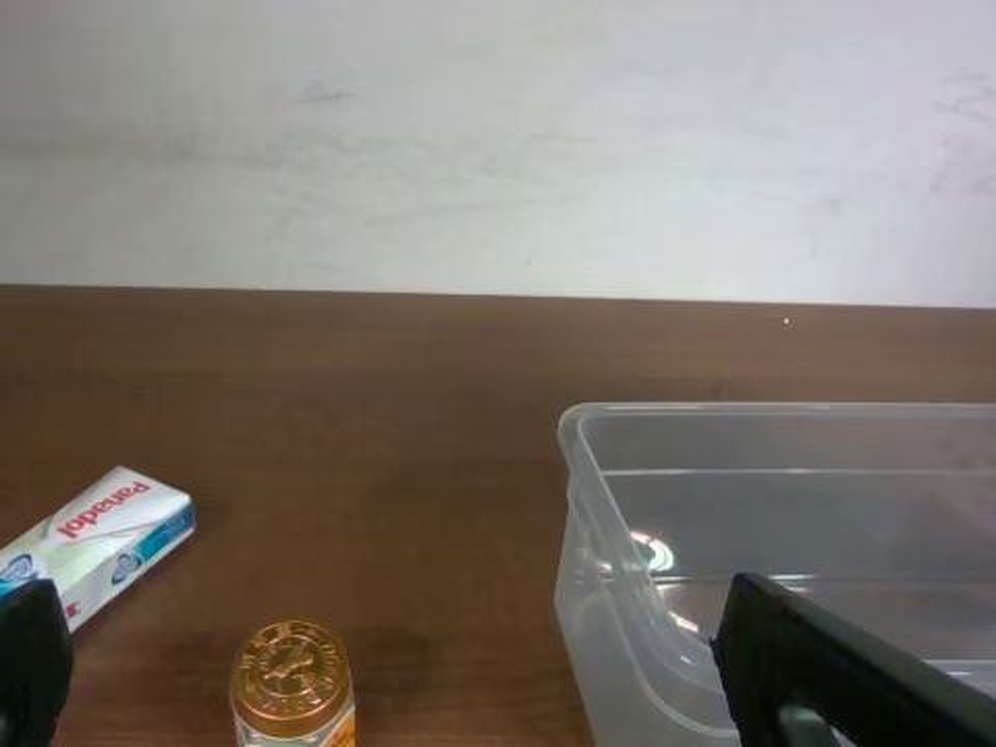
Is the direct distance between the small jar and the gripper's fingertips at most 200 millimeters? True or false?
True.
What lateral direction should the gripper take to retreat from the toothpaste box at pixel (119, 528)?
right
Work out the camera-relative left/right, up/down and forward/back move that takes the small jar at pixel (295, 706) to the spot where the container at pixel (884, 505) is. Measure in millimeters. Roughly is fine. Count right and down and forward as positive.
(261, -45, 99)
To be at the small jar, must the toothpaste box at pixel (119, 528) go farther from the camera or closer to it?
closer
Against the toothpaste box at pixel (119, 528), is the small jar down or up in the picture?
down
